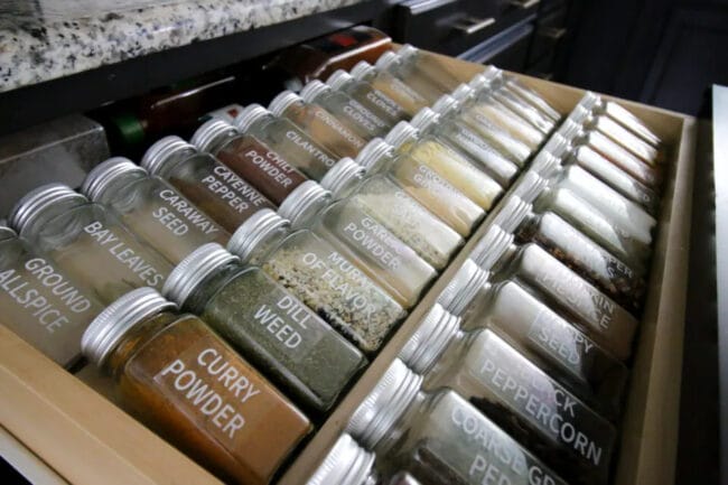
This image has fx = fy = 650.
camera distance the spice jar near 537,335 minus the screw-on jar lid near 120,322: 6.2 cm.
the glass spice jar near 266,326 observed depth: 29.2 cm.
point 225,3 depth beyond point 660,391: 10.9 cm.
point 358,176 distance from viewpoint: 39.5 cm.
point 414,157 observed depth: 43.1 cm.
